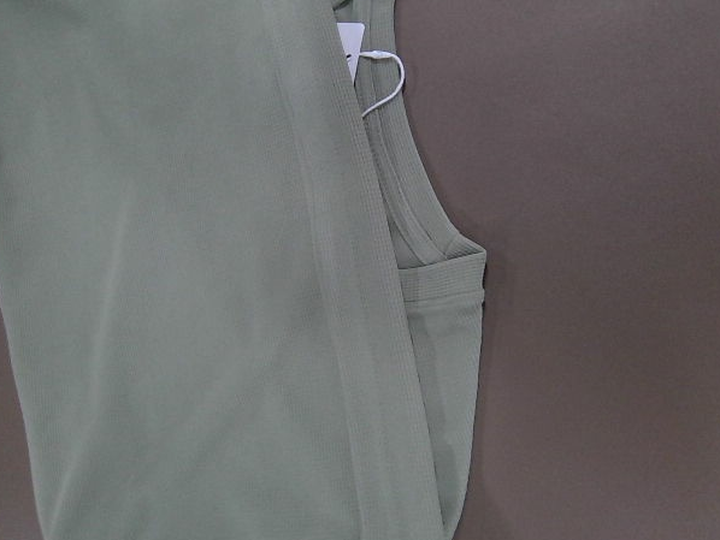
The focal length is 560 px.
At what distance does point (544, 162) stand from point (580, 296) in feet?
0.23

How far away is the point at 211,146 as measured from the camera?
1.164 feet

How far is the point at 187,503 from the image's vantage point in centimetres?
35.8

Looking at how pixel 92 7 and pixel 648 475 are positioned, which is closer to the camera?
pixel 648 475

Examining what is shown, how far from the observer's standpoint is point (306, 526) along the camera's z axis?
1.063 ft

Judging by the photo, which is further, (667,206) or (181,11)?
(181,11)

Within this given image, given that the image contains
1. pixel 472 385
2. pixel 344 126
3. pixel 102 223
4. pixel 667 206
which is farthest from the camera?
pixel 102 223

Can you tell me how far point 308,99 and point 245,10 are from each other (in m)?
0.08

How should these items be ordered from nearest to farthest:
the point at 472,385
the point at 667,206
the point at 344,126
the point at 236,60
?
the point at 667,206 < the point at 472,385 < the point at 344,126 < the point at 236,60

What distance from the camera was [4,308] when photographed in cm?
42.8

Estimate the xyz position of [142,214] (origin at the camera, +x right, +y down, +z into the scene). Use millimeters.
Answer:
(-145, -37, 375)

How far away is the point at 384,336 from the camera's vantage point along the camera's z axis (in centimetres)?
30.9

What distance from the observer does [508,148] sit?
0.28 meters

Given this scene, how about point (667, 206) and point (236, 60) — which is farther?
point (236, 60)

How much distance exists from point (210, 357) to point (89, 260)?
122 mm

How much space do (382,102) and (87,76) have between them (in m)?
0.23

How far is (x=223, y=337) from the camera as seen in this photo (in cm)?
35.0

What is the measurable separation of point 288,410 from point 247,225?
0.378 ft

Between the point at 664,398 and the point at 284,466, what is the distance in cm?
20.7

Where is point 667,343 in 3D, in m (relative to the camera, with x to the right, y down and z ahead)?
(0.143, 0.034, 0.257)

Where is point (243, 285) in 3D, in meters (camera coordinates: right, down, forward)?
(-0.072, 0.010, 0.346)

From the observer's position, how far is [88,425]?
388 millimetres

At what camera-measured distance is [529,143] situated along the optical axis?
0.28m
